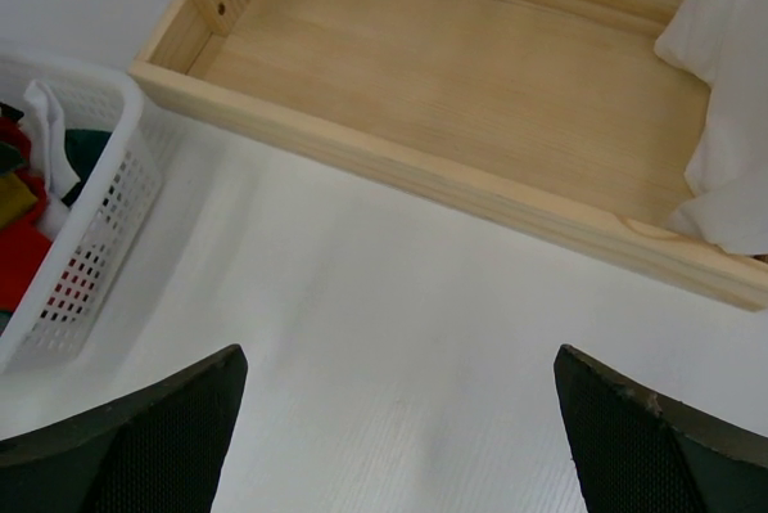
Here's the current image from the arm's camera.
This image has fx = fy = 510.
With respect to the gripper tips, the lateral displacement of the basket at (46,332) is 10.5 inches left.
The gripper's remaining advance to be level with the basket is 5.2 inches.
